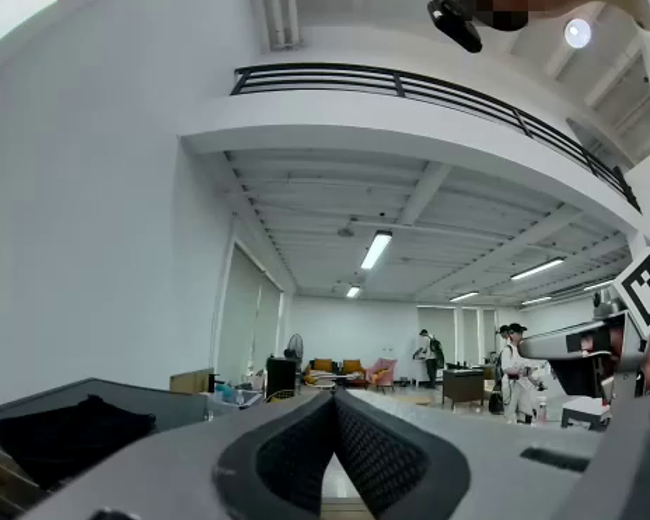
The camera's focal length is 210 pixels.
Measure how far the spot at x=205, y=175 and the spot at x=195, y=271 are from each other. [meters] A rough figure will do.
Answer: 0.9 m
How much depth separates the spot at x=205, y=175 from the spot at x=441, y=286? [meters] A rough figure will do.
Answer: 2.9 m
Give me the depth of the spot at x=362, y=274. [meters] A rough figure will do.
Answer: 4.7 m
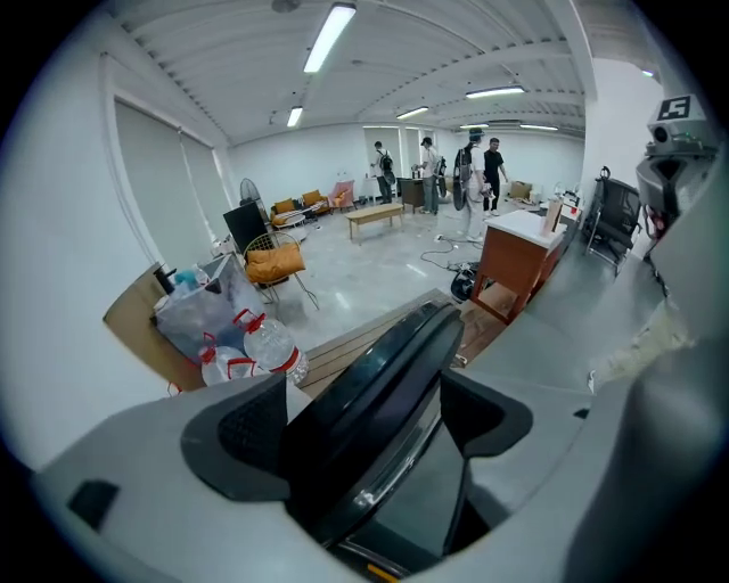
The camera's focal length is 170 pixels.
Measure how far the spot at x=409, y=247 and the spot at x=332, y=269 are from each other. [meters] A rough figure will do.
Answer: 1.2 m
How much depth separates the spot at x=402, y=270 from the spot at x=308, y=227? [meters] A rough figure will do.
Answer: 2.2 m
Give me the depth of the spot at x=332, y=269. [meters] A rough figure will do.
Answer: 2.3 m
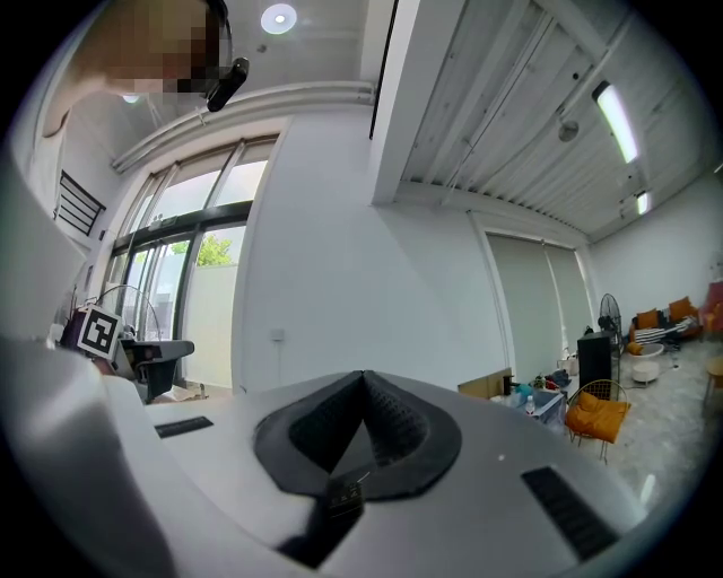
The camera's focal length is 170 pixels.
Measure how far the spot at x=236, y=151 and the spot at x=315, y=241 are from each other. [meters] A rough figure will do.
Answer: 2.7 m
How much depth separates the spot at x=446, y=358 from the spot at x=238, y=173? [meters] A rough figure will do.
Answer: 0.8 m
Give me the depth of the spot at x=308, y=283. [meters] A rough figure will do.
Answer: 1.3 m
